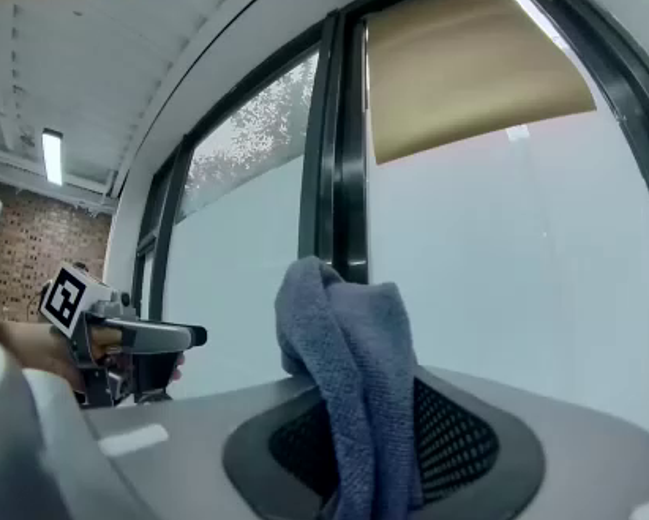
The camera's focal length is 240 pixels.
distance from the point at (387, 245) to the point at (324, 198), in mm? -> They're about 228mm apart.
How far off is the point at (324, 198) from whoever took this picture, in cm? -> Depth: 65.6cm.
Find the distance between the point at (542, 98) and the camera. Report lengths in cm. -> Estimated at 33.4cm.
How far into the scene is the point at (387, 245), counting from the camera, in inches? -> Maybe 21.9in.
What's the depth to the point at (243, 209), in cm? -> 107.0cm from the camera.
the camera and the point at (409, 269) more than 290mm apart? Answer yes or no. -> Yes.
